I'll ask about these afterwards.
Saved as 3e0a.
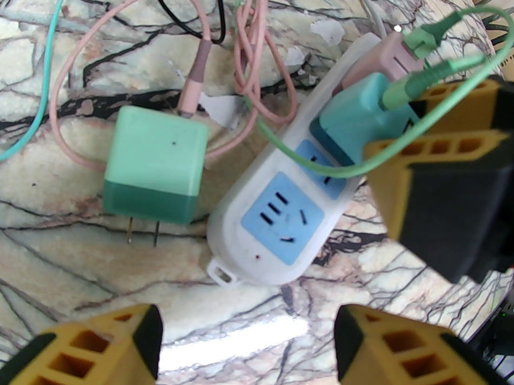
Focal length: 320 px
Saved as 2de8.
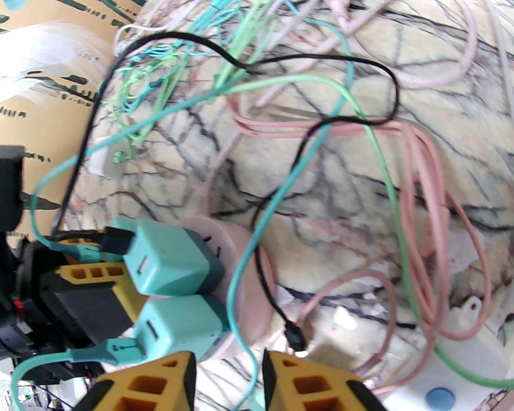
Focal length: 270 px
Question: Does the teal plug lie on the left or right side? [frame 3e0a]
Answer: right

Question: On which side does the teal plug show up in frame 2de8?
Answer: left

